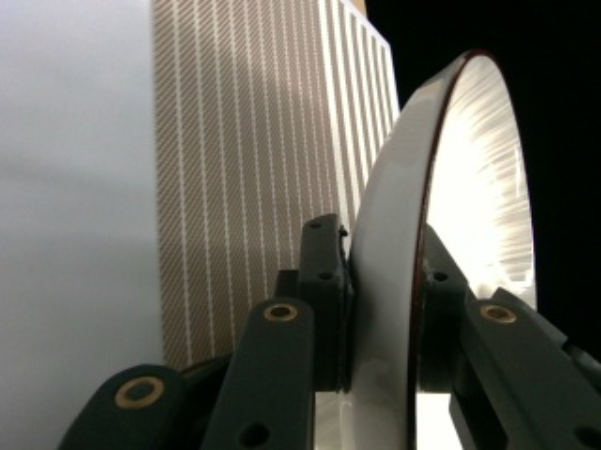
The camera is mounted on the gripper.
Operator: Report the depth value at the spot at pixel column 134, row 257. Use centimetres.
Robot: 15.8 centimetres.
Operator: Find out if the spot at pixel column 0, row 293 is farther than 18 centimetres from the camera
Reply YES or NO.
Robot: NO.
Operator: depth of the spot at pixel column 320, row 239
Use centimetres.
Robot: 9.6 centimetres.
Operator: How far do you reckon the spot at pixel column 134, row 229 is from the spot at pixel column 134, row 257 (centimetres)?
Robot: 1.1 centimetres.
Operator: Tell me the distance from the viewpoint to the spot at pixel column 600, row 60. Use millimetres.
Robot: 1000 millimetres.
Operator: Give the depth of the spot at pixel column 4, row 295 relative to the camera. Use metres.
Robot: 0.124 metres.
